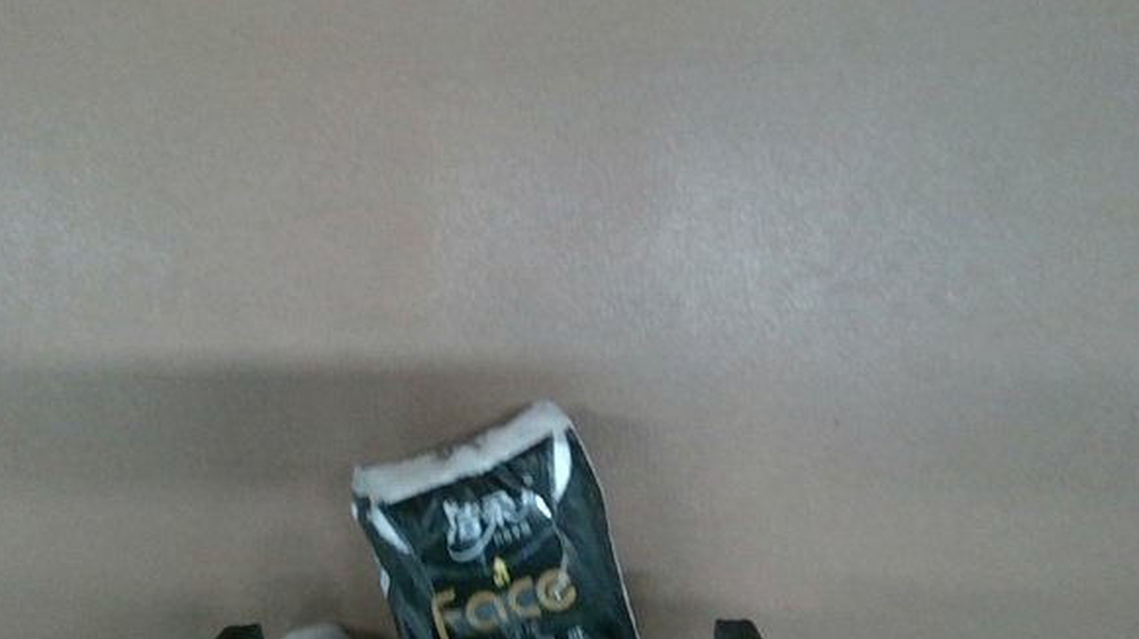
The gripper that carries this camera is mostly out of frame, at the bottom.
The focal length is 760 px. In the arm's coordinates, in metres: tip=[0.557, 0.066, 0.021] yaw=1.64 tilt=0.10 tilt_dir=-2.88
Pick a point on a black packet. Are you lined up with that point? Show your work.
Black packet: at (487, 526)
Going straight down, the gripper lands at: (492, 637)
Offset right in the picture ≈ 0.000 m
Offset up in the picture ≈ 0.028 m
Picture right, in the arm's axes = (cos(yaw), sin(yaw)) = (cos(1.64), sin(1.64)) = (-0.069, 0.998)
Picture up, in the arm's axes = (-sin(yaw), cos(yaw)) = (-0.998, -0.069)
Move = offset right × picture right + offset up × picture up = 0.000 × (-0.069, 0.998) + 0.028 × (-0.998, -0.069) = (-0.028, -0.002) m
Target = tip + move = (0.557, 0.066) + (-0.028, -0.002) = (0.529, 0.064) m
Distance to move = √((-0.028)² + (-0.002)²) = 0.028 m
Lined up (within 0.02 m)? 0.028 ≥ 0.02, so no
